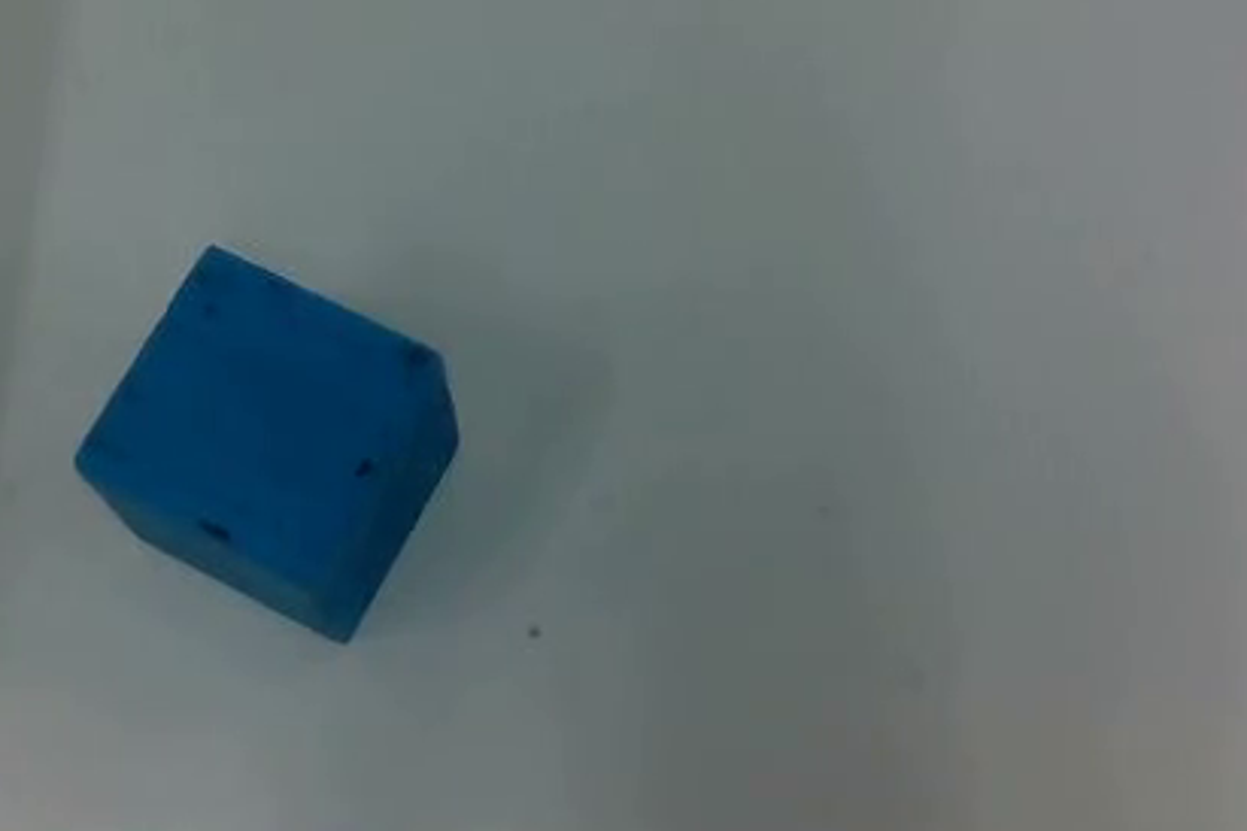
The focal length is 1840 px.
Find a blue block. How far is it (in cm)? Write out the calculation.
Pixel: (271, 441)
Opposite edges: (134, 362), (417, 514)
Span in pixels = √((417 - 134)² + (514 - 362)²) = 321 px
Physical span ≈ 6.2 cm
Depth = focal length · physical span / span in pixels = 1840 · 6.2 / 321 = 35.5 cm
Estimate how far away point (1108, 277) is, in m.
0.377
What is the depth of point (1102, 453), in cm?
36.5
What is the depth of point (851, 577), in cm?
36.1
